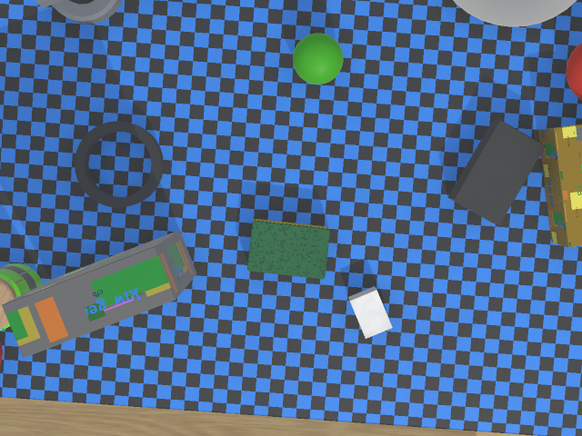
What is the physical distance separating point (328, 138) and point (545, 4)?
0.942ft

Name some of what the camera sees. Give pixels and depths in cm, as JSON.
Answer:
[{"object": "sponge", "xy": [288, 249], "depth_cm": 108.4}, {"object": "box", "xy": [496, 172], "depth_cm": 107.3}]

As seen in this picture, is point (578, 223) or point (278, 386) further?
point (278, 386)

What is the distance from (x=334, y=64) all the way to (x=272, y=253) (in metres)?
0.222

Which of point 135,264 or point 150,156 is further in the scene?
point 150,156

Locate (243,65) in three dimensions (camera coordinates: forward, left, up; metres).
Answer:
(1.109, 0.055, 0.175)

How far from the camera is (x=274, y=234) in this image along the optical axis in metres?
1.083

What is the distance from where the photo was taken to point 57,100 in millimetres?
1111

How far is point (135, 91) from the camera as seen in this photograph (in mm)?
1111

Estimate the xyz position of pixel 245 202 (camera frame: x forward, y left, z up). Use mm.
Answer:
(1119, 52, 18)

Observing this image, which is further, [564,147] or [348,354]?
[348,354]

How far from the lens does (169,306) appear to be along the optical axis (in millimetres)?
1126

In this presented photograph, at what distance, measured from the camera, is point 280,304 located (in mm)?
1126

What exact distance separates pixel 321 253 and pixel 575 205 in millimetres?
282

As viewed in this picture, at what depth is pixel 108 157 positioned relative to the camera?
111.5 centimetres

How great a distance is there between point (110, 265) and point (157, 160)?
210mm

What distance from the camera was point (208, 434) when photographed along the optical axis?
1.747 m

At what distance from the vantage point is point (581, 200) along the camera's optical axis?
1048 millimetres
